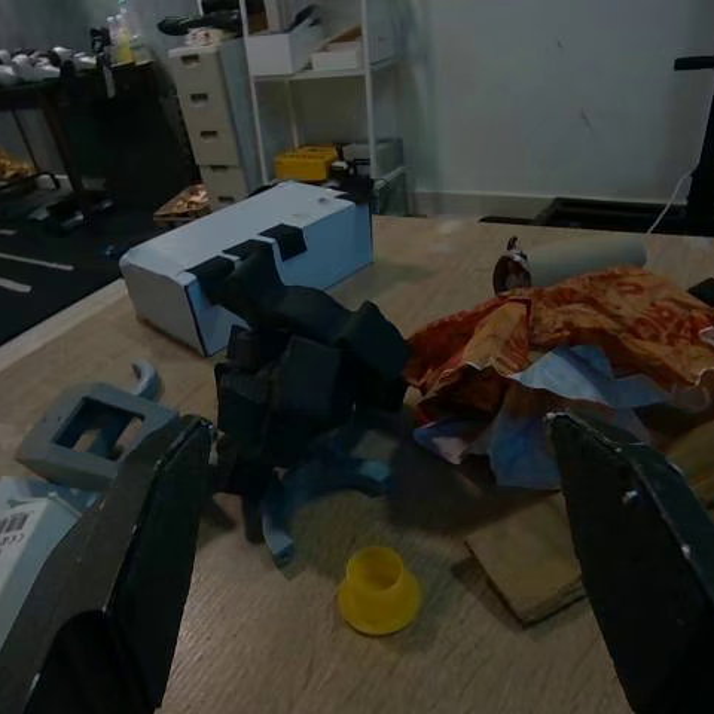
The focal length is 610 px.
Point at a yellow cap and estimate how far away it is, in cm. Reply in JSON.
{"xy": [381, 588], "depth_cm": 23.2}
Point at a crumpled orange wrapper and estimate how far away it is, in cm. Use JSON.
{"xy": [571, 335], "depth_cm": 25.1}
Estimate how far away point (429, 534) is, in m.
0.259
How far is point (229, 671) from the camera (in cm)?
22.2
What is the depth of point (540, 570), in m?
0.232
